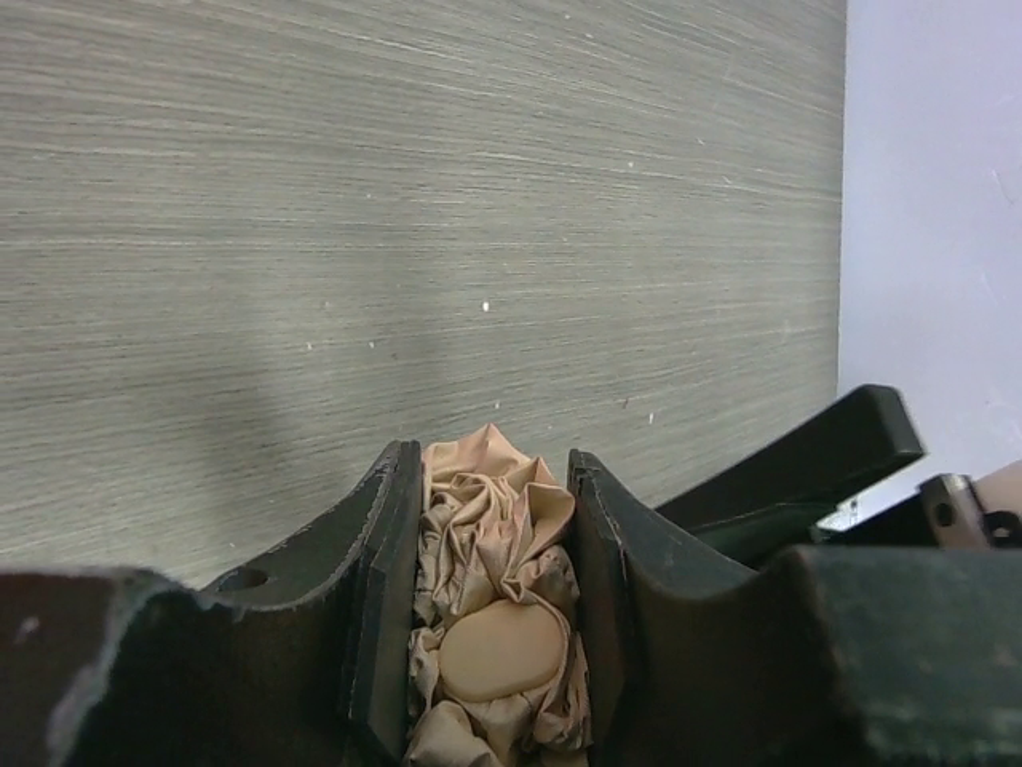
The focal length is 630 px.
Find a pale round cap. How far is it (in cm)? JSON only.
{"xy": [503, 655], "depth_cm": 10.7}
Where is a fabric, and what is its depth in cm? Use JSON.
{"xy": [487, 512], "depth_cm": 12.6}
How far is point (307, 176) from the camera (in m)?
0.31
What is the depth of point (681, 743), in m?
0.06
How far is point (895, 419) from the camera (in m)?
0.17
